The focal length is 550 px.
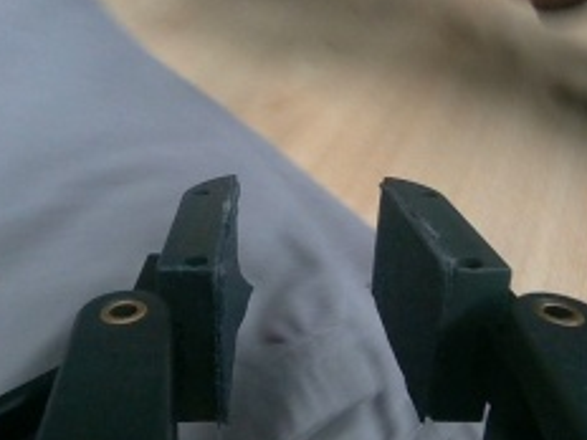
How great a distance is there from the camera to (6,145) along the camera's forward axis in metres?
0.16

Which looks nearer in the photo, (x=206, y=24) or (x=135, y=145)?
(x=135, y=145)

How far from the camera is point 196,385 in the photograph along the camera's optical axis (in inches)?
3.08

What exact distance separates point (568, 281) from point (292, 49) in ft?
0.44

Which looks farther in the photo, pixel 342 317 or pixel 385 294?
pixel 342 317

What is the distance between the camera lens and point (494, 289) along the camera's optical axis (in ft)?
0.25

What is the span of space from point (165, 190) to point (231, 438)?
0.08 meters

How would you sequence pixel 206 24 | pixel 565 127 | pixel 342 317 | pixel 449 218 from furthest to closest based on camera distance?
pixel 565 127 → pixel 206 24 → pixel 342 317 → pixel 449 218

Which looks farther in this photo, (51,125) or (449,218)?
(51,125)

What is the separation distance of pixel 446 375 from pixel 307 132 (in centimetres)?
13.3

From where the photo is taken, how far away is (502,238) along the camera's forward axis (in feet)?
0.64

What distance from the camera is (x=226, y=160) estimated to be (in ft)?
0.60

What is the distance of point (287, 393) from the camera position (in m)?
0.14

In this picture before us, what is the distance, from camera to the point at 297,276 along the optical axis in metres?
0.16

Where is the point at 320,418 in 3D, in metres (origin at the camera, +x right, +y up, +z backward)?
(0.006, -0.050, -0.140)

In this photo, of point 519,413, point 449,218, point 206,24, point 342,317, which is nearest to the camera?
point 519,413

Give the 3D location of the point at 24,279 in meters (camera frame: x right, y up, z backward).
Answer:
(-0.072, -0.016, -0.142)

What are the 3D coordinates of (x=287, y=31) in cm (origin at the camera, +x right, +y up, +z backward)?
(-0.3, 7.8, -22.6)

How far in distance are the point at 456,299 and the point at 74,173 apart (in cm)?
12.8

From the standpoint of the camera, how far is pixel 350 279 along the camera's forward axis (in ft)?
0.55

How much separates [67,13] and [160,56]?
0.04 m

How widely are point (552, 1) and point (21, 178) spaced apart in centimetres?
20.2

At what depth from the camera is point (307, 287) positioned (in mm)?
163
